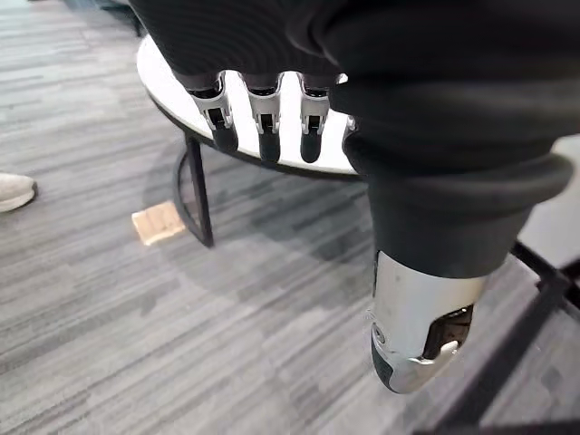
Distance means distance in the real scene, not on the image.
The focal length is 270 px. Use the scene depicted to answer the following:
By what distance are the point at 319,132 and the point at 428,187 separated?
0.277 ft

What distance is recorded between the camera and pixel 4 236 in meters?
0.624

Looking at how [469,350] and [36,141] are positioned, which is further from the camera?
[36,141]

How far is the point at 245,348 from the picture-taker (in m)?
0.552

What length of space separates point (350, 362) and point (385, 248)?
55.2 centimetres

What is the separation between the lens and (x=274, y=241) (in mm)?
724

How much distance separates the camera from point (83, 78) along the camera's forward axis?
1.013 metres

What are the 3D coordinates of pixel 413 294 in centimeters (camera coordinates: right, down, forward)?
(4.2, 2.5, 9.7)

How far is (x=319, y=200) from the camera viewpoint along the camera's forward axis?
0.835 metres

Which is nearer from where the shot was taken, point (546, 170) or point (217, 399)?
point (546, 170)

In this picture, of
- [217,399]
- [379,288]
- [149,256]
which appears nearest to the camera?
[379,288]

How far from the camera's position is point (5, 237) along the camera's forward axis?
621mm

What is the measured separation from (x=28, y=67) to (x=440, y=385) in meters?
1.670

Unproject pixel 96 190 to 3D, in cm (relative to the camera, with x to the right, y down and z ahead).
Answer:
(-54.9, -9.7, 74.9)

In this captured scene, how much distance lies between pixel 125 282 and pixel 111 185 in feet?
1.078

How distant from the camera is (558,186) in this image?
69 mm

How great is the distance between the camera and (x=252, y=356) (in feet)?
1.787

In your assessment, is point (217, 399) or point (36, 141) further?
point (36, 141)

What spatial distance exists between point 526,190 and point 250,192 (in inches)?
30.81

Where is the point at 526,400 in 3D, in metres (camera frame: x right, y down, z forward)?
(0.489, 0.371, 0.576)

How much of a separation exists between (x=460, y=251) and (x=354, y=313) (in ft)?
1.949

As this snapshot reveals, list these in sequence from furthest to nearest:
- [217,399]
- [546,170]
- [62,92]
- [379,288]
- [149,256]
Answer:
[62,92] → [149,256] → [217,399] → [379,288] → [546,170]

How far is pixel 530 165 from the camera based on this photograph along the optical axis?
0.066m
